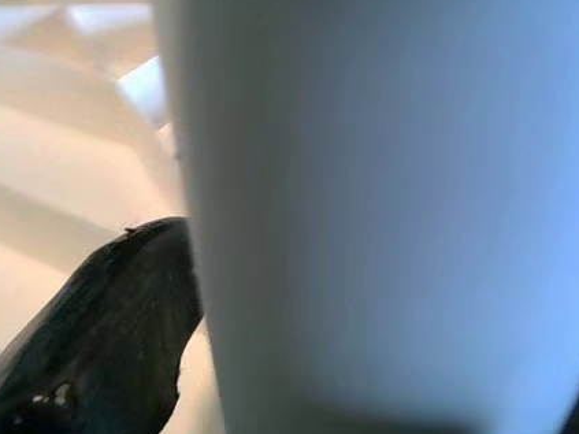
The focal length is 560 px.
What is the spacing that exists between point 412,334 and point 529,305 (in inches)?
0.49

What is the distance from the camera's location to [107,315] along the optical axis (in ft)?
0.23

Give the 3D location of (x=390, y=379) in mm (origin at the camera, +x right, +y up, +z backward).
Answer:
(10, -16, -56)

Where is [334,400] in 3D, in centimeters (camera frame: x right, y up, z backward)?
(0.5, -1.9, -5.9)

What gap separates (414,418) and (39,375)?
0.130 ft

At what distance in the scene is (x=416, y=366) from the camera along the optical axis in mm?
55

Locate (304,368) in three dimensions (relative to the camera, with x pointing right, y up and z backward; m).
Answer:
(0.002, -0.016, -0.059)

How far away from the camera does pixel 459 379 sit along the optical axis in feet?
0.18

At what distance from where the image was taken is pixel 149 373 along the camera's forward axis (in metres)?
0.07

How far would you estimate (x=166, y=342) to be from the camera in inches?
3.10

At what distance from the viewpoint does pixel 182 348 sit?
0.276 feet

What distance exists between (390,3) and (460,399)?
4.0cm

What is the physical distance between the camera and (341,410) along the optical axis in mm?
60

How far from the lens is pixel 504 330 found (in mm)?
55

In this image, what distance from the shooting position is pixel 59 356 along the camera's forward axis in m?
0.06
